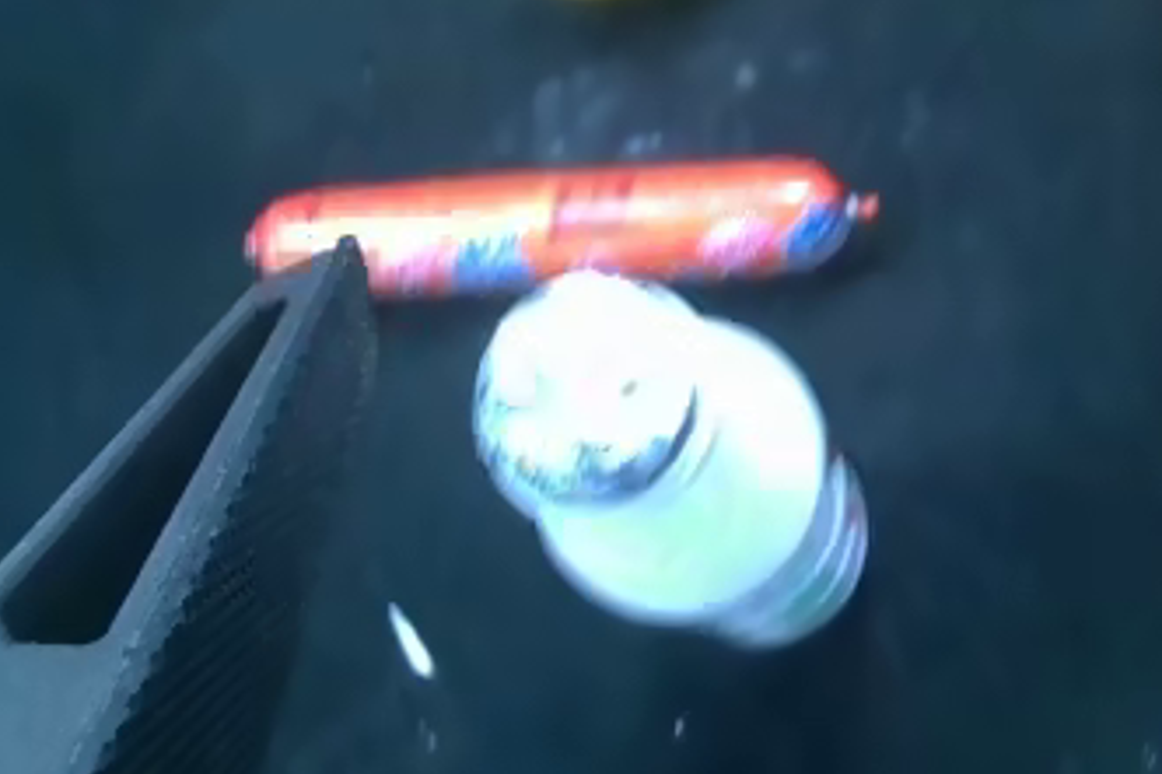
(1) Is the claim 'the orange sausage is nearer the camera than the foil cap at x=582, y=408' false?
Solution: yes
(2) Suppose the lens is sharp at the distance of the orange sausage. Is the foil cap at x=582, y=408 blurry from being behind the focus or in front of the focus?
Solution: in front of the focus
